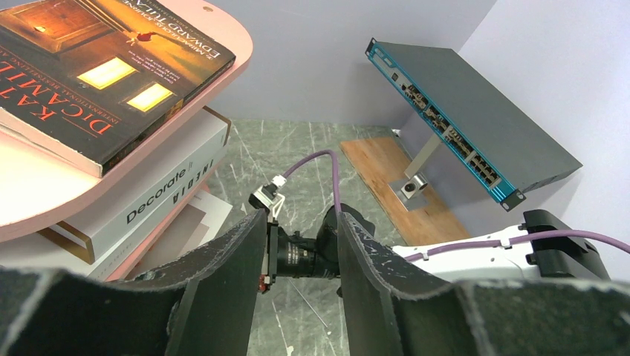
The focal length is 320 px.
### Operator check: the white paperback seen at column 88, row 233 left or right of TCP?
left

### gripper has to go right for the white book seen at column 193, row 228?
no

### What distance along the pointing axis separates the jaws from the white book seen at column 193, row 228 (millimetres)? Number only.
166

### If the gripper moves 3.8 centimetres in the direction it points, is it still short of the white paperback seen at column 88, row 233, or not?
yes

